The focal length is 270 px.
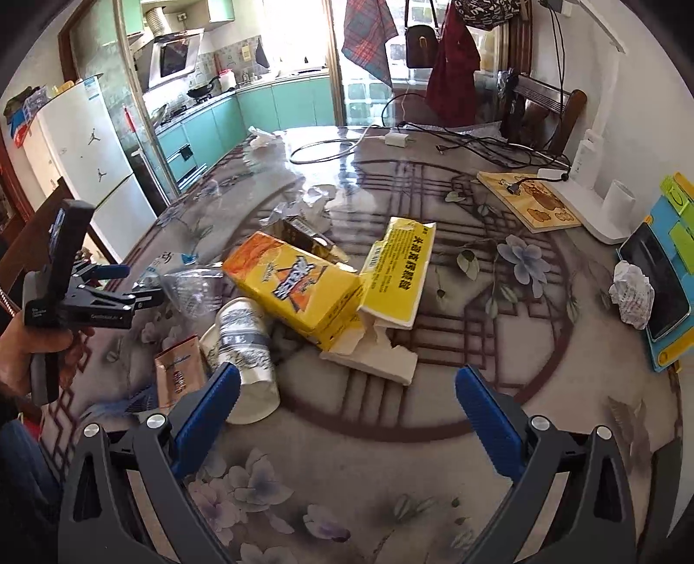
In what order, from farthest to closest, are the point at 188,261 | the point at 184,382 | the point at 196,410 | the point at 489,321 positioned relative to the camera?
the point at 188,261 → the point at 489,321 → the point at 184,382 → the point at 196,410

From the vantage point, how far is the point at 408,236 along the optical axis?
0.736ft

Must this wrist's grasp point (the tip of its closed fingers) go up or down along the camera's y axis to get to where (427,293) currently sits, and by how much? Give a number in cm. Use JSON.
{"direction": "up", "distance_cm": 3.5}

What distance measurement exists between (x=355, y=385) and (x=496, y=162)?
1.612 feet

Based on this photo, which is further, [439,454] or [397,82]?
[397,82]

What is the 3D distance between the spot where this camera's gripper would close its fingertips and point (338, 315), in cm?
7.0

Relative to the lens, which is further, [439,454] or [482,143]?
[482,143]

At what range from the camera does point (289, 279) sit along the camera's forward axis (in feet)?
0.691

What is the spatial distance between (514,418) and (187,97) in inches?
128.75

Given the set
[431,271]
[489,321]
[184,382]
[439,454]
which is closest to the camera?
[439,454]

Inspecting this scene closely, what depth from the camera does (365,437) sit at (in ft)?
0.568

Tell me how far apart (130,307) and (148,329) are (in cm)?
9.0

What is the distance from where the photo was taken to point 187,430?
6.3 centimetres

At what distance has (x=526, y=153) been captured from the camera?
45.7 cm

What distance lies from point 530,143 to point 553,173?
37.1cm

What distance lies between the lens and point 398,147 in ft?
1.540

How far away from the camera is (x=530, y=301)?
0.748 feet

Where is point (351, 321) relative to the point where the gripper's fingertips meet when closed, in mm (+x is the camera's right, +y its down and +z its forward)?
(2, -14, 82)

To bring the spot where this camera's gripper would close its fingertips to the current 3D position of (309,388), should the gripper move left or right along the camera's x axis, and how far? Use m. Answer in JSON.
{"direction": "left", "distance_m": 0.031}

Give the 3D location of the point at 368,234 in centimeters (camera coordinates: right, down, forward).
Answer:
(2.4, -6.8, 30.7)

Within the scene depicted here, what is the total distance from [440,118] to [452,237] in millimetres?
845

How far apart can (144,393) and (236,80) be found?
341.1 cm

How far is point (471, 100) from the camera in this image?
0.754 m

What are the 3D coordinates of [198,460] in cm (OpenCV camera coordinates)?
(-4.9, 5.6, 6.5)

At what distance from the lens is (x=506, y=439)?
0.063 metres

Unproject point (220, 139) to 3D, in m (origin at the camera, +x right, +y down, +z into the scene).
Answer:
(-1.237, -1.493, 2.067)
